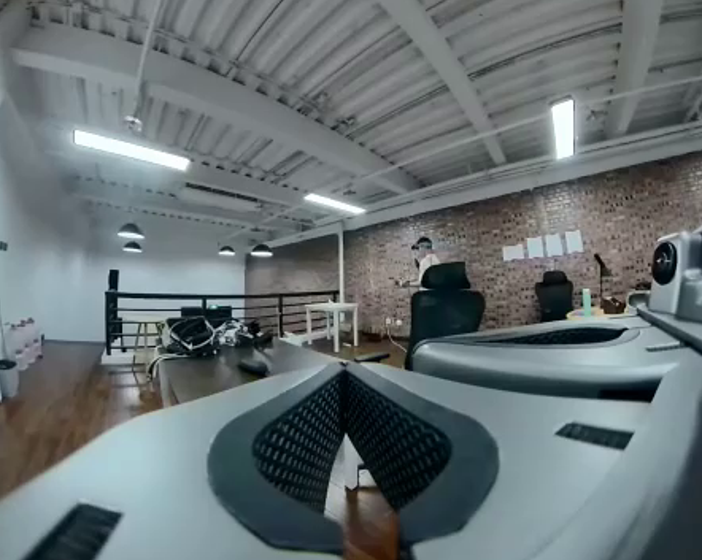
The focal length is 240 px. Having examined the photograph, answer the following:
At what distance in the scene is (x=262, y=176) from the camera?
365.6 cm

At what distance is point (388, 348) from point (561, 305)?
2615 mm

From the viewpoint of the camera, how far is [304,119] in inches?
84.80

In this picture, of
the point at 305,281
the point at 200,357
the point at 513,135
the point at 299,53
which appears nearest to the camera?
the point at 200,357

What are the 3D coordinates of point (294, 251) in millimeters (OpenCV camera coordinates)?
(-1547, -763, 6439)

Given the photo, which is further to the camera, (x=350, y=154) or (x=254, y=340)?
(x=350, y=154)

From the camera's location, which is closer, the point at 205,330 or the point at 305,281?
the point at 205,330

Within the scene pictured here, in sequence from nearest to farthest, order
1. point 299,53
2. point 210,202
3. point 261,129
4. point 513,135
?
point 299,53 < point 261,129 < point 513,135 < point 210,202

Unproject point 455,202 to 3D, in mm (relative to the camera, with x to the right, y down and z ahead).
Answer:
(1759, -1258, 3705)

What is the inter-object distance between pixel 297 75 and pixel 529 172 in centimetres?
335.7

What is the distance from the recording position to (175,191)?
12.693 ft

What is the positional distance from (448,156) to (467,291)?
2.745 m

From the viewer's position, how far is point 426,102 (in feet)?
6.554

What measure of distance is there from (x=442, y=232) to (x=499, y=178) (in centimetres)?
127.2

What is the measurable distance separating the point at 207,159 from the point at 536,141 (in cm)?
475.1

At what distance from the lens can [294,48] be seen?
4.291 feet

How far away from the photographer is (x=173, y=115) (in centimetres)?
184.9

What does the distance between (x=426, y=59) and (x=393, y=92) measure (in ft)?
1.615

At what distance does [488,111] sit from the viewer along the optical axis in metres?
2.073

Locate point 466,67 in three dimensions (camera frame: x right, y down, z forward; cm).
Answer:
(105.5, -181.7, 149.4)

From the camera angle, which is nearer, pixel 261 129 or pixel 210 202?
pixel 261 129

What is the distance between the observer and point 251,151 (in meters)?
2.830

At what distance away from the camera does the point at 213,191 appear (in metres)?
3.537
